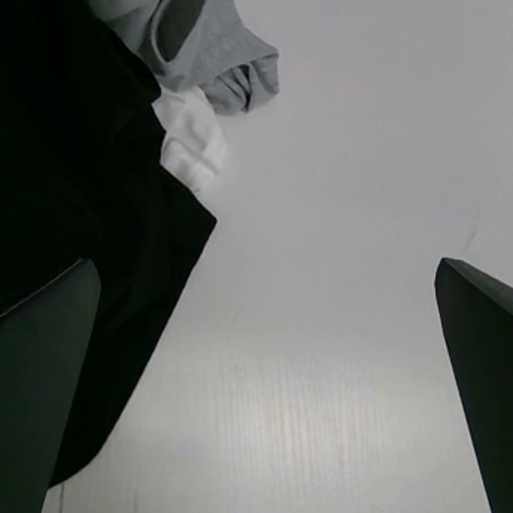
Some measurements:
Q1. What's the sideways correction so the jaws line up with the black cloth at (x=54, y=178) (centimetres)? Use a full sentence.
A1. Relative to the jaws, the side-to-side position of the black cloth at (x=54, y=178) is 13.0 cm to the left.

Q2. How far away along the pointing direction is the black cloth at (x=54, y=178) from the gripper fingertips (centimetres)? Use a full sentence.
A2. The black cloth at (x=54, y=178) lies ahead of the gripper tips, along the gripper axis, by 15.4 cm.

